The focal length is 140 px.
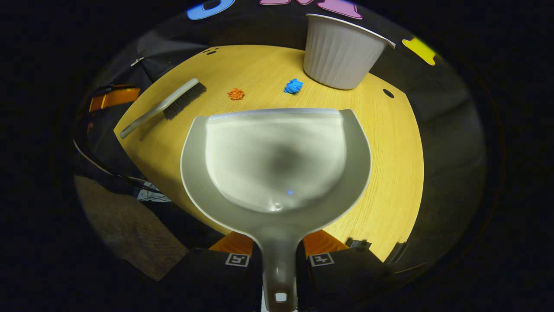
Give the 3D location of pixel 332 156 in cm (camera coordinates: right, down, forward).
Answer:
(6.3, -0.4, 15.1)

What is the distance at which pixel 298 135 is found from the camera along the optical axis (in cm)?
15.8

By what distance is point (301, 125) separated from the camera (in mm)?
160

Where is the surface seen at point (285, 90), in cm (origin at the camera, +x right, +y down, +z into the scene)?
(1.7, -18.7, 29.3)

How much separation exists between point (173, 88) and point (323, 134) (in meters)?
0.527

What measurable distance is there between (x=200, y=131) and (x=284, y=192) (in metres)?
0.135

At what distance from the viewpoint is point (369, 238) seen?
0.179 m

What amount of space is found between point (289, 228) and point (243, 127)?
0.136 m

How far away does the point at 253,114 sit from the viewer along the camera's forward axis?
0.161 m

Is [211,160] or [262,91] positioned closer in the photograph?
[211,160]

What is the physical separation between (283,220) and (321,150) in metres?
0.097

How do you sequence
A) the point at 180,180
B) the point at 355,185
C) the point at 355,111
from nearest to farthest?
the point at 355,185, the point at 180,180, the point at 355,111

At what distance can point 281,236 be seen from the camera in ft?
0.320

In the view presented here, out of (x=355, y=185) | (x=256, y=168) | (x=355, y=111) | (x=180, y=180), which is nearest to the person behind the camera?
(x=355, y=185)

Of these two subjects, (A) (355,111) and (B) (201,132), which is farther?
(A) (355,111)

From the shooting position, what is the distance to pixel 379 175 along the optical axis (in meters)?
0.224

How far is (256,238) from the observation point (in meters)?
0.094

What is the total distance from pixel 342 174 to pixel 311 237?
83mm

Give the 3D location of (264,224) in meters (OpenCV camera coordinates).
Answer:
(-0.012, 0.068, 0.115)

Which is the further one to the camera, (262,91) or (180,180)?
(262,91)

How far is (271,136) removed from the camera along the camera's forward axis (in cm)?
15.9

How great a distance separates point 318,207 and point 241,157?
0.104m

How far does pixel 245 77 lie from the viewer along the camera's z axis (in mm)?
321
